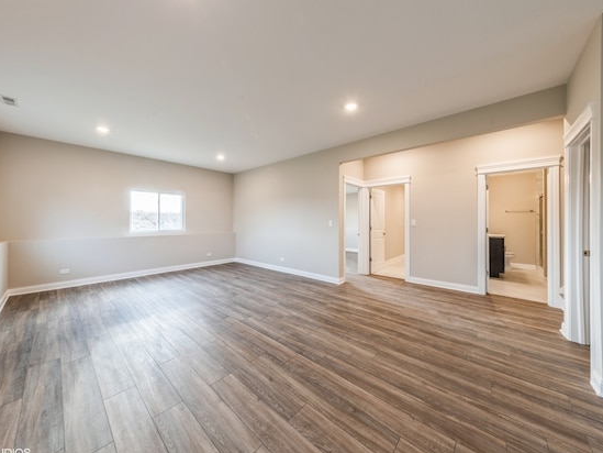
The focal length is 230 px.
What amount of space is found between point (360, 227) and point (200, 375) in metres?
4.38

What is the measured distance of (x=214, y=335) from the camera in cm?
258

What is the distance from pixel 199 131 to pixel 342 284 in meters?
3.78

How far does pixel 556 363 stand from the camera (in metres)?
2.18

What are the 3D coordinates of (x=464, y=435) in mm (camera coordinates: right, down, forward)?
(967, 1250, 1439)

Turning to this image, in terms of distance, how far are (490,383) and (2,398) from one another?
3653mm

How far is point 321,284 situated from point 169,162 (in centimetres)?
467

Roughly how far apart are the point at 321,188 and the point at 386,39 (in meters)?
3.10

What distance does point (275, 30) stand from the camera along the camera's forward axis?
1.80m

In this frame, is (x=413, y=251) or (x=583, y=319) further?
(x=413, y=251)

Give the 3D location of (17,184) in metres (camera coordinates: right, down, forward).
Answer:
(-4.90, -0.73, 3.84)

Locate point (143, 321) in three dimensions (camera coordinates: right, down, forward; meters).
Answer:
(-2.02, 1.21, 2.91)

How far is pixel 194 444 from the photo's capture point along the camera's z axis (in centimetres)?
133

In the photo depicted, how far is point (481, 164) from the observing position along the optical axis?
13.3 feet

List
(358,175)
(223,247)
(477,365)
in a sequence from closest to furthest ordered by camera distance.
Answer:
(477,365), (358,175), (223,247)

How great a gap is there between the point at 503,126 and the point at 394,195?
3.88 meters

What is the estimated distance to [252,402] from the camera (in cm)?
165

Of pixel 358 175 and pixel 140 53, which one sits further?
pixel 358 175

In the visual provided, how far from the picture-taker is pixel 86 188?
4.50 m

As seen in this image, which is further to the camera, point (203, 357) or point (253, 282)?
point (253, 282)

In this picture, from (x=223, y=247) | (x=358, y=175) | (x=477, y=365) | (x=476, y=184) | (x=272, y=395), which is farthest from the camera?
(x=223, y=247)

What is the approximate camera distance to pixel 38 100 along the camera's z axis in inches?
109

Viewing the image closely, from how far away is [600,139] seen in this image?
1.80 m
